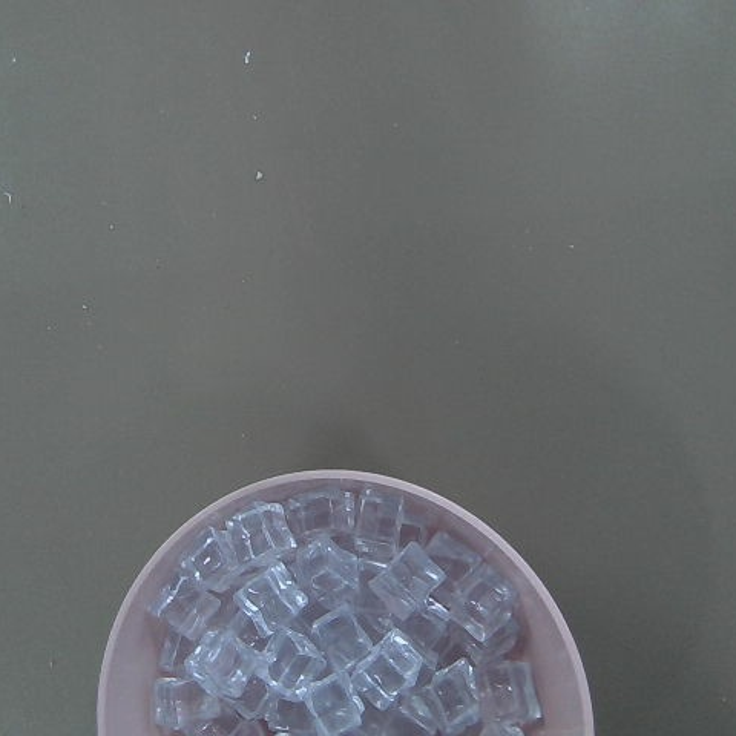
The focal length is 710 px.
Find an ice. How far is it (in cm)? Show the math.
Location: (413, 575)
Edge pixels: (385, 605), (430, 559)
Span in the image = √((430 − 385)² + (605 − 559)²) = 64 px
Actual span ≈ 2.9 cm
Depth = focal length × actual span ÷ span in the image = 710 × 2.9 ÷ 64 = 32.2 cm
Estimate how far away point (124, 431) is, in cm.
40.5
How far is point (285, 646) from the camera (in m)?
0.32
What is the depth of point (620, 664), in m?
0.36
